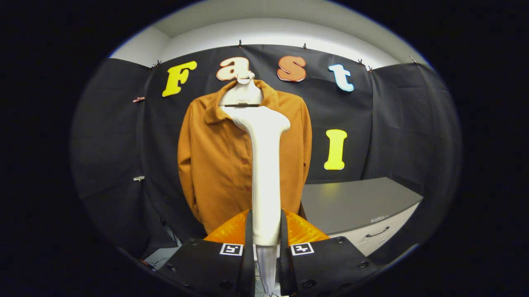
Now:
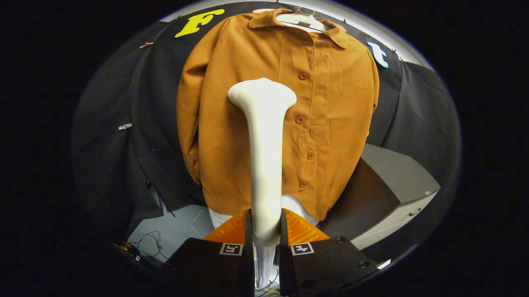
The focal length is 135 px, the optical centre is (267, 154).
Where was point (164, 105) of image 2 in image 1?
[170, 163]
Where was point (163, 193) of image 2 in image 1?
[176, 229]
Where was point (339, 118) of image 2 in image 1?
hidden
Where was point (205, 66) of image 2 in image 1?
[189, 158]
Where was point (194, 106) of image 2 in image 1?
[191, 182]
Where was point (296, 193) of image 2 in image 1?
hidden
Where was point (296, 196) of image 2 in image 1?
hidden
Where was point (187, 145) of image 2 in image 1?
[191, 201]
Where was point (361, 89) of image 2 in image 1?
[290, 155]
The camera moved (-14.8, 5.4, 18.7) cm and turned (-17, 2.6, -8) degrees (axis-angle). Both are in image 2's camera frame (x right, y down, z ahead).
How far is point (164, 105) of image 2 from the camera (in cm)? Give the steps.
Same point in image 1: (170, 163)
Lens distortion: too large to triangulate
Depth by eye ≈ 52.0 cm
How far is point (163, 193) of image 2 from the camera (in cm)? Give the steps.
Same point in image 1: (176, 229)
Lens distortion: too large to triangulate
Depth by eye ≈ 87.9 cm
